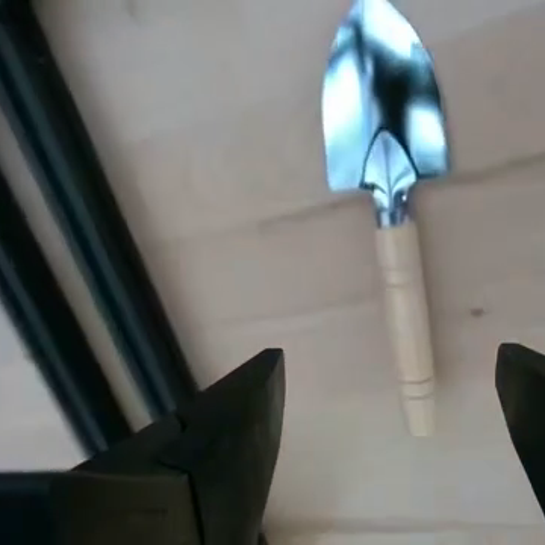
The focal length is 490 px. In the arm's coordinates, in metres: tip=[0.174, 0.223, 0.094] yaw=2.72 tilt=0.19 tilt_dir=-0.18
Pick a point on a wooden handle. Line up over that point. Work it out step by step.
Wooden handle: pixel (400, 258)
Spot straight below the gripper: (412, 230)
Offset right in the picture ≈ -0.005 m
Offset up in the picture ≈ -0.012 m
Picture right, in the arm's axes = (cos(yaw), sin(yaw)) = (cos(2.72), sin(2.72)) = (-0.912, 0.409)
Picture up, in the arm's axes = (-sin(yaw), cos(yaw)) = (-0.409, -0.912)
Move = offset right · picture right + offset up · picture up = -0.005 · (-0.912, 0.409) + (-0.012) · (-0.409, -0.912) = (0.009, 0.009) m
Goal = tip + move = (0.174, 0.223) + (0.009, 0.009) = (0.183, 0.232) m
Length of the move = √(0.009² + 0.009²) = 0.013 m
Lined up to begin with (within 0.02 m)? 0.013 < 0.02, so yes
